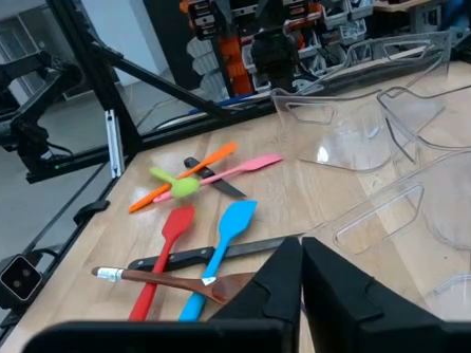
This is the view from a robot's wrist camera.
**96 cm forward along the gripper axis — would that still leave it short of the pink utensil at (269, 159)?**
no

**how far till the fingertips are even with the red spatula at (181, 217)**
About 309 mm along the axis.

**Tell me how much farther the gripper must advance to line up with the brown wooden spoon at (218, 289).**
It's 165 mm.

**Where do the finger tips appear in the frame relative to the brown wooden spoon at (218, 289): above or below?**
The finger tips appear above the brown wooden spoon at (218, 289) in the frame.

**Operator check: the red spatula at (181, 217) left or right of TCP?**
Should be left.

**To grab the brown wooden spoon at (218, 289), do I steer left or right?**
Confirmed: left.

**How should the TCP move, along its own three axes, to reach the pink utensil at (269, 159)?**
Move 5 mm to the left, 89 mm down and 440 mm forward.

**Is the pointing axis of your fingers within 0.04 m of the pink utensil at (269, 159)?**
no

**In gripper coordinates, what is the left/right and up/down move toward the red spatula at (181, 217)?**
To center the red spatula at (181, 217) on the tool axis, the gripper moves 122 mm to the left and 132 mm down.

